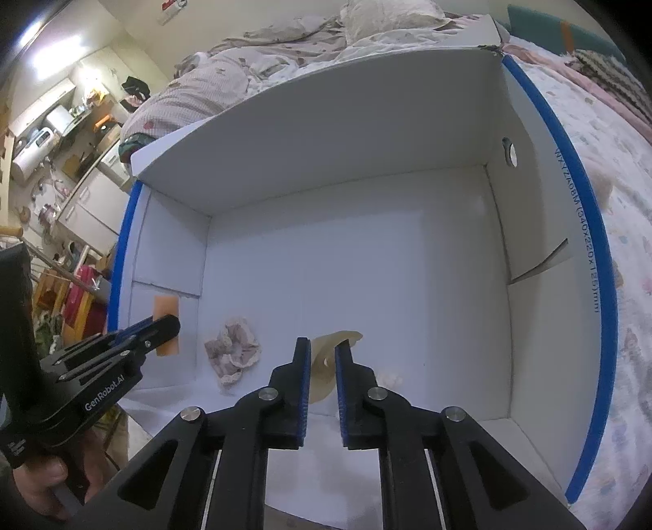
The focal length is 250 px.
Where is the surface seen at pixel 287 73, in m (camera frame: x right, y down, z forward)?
(-0.143, -0.805, 0.708)

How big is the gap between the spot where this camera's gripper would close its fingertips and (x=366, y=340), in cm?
7.2

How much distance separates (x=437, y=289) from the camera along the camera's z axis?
0.18 metres

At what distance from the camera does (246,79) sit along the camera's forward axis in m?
0.68

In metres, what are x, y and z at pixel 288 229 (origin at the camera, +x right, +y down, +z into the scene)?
(-0.036, -0.053, 0.245)

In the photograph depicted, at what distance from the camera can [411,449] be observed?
51 mm

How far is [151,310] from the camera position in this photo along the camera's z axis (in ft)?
0.71

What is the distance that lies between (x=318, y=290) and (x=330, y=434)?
0.12 metres

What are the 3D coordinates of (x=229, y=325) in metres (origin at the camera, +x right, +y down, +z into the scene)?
(-0.094, 0.043, 0.235)

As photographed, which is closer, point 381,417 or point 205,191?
point 381,417

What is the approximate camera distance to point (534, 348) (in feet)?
0.37

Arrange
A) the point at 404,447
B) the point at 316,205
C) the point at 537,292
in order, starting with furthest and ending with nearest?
1. the point at 316,205
2. the point at 537,292
3. the point at 404,447

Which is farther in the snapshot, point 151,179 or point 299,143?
point 151,179

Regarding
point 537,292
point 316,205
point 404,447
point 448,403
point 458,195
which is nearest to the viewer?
point 404,447

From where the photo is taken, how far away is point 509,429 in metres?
0.12

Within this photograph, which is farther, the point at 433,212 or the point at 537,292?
the point at 433,212

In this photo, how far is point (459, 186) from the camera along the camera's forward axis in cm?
18.1

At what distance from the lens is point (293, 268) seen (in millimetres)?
233

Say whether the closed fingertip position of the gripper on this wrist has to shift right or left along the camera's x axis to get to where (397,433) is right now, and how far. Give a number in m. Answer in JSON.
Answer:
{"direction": "right", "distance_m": 0.019}

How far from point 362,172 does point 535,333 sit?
0.626ft

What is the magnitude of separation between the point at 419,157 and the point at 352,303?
13.7 cm

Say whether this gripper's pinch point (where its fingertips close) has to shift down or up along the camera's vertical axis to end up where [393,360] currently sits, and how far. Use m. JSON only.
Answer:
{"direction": "down", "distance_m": 0.023}

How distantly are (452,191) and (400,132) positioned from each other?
0.07m

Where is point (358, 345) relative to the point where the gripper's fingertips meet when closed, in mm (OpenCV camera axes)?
(26, 14, 65)

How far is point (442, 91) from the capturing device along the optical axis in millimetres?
112

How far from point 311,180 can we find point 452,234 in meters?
0.14
